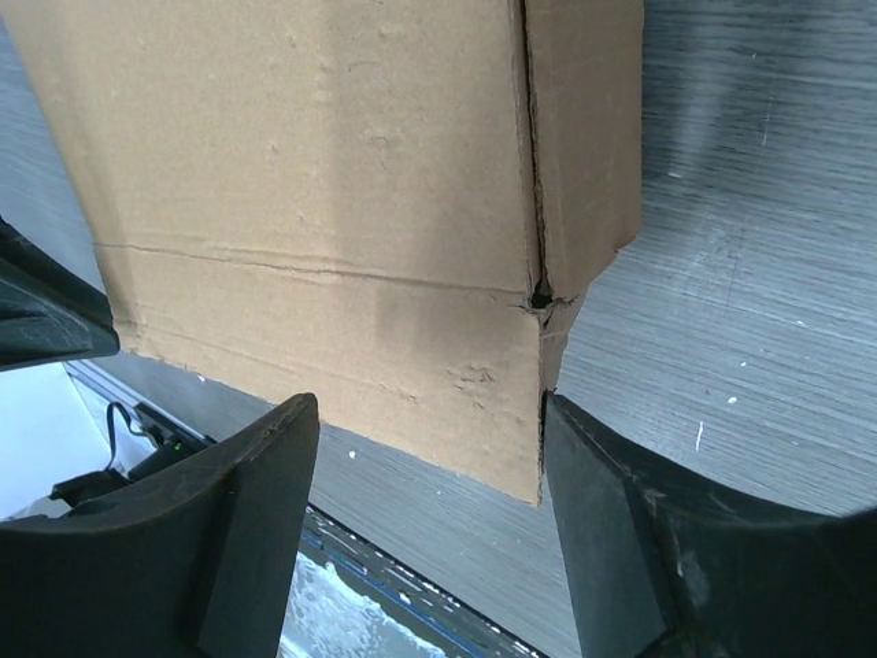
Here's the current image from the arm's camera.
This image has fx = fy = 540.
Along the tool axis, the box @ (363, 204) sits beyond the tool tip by 38 millimetres.
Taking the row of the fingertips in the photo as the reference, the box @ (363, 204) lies above it.
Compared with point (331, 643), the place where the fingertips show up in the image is higher.
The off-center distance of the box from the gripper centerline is 16 millimetres to the left.
